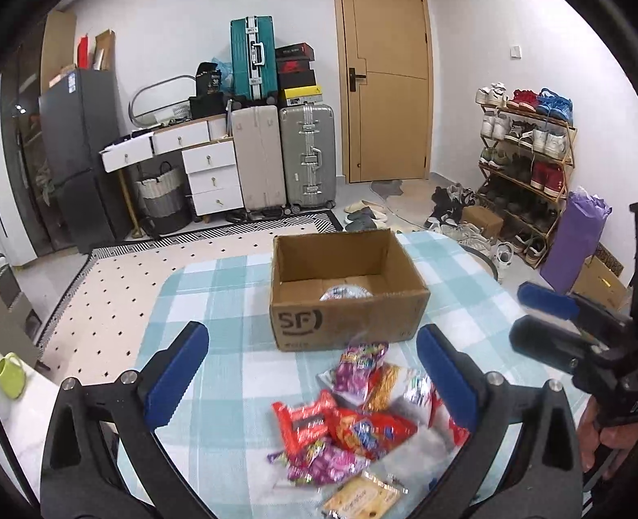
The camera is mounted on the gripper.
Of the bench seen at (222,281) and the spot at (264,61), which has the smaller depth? the bench seen at (222,281)
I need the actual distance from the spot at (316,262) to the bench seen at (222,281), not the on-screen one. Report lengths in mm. roughly 202 millimetres
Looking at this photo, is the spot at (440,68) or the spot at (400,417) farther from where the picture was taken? the spot at (440,68)
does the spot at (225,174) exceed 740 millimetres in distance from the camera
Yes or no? yes
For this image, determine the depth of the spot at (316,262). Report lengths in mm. roughly 435 millimetres
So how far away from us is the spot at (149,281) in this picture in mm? roughly 1169 millimetres
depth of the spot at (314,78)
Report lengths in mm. roughly 1357 millimetres
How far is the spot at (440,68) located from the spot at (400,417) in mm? roughly 2688 millimetres
